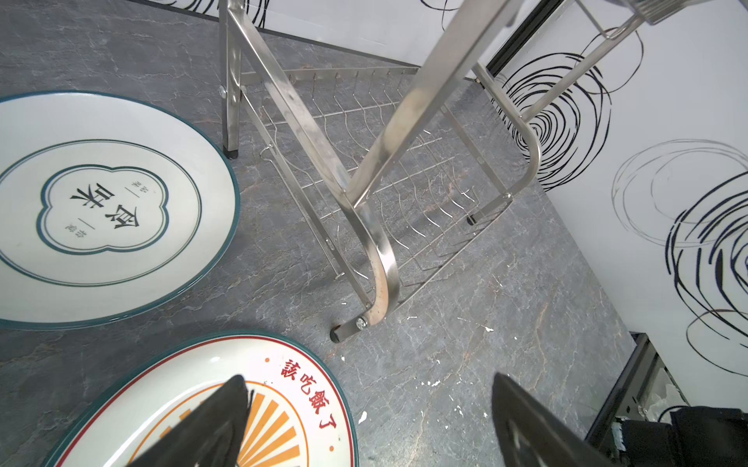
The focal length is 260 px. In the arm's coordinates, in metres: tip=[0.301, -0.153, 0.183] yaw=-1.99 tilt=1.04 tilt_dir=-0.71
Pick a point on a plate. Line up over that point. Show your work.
Plate: at (120, 190)
Spot straight below the gripper: (281, 391)
Gap right in the picture ~ -0.162 m
Gap up in the picture ~ 0.148 m
Picture right, in the arm's axes = (cos(yaw), sin(yaw)) = (cos(-1.99), sin(-1.99)) = (-0.407, -0.913)
Picture up, in the arm's axes = (-sin(yaw), cos(yaw)) = (0.913, -0.407)
Move = gap right * picture right + gap up * picture up = -0.162 * (-0.407, -0.913) + 0.148 * (0.913, -0.407) = (0.201, 0.088) m
New position = tip + move = (0.301, -0.153) + (0.201, 0.088) = (0.502, -0.065) m
Length of the move = sqrt(0.201**2 + 0.088**2) = 0.219 m
Lined up before moving (within 0.02 m)? 0.219 >= 0.02, so no
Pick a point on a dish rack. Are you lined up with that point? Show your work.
Dish rack: at (398, 192)
Spot straight below the gripper: (281, 391)
Gap right in the picture ~ 0.138 m
Gap up in the picture ~ 0.252 m
Picture right, in the arm's axes = (cos(yaw), sin(yaw)) = (cos(-1.99), sin(-1.99)) = (-0.407, -0.913)
Picture up, in the arm's axes = (-sin(yaw), cos(yaw)) = (0.913, -0.407)
Move = gap right * picture right + gap up * picture up = 0.138 * (-0.407, -0.913) + 0.252 * (0.913, -0.407) = (0.174, -0.229) m
New position = tip + move = (0.301, -0.153) + (0.174, -0.229) = (0.475, -0.382) m
Length of the move = sqrt(0.174**2 + (-0.229)**2) = 0.288 m
Lined up (within 0.02 m)? 0.288 >= 0.02, so no
